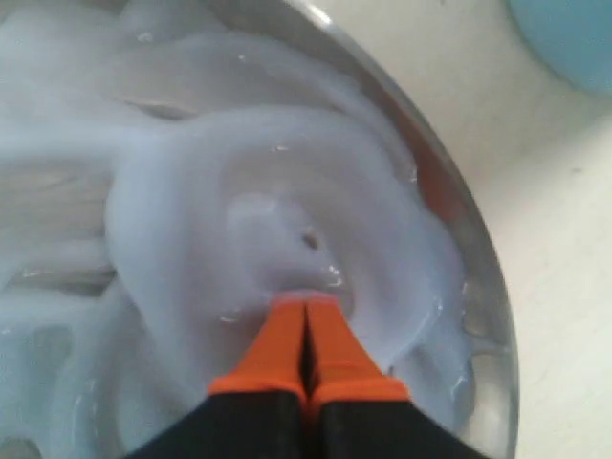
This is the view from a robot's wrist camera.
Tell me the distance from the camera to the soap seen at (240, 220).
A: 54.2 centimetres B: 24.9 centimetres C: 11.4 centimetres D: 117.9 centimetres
C

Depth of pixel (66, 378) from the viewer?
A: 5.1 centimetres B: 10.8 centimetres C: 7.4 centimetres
B

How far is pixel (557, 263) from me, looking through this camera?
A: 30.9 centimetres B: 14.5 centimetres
B

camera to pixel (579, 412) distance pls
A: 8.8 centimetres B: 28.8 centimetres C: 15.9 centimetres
C

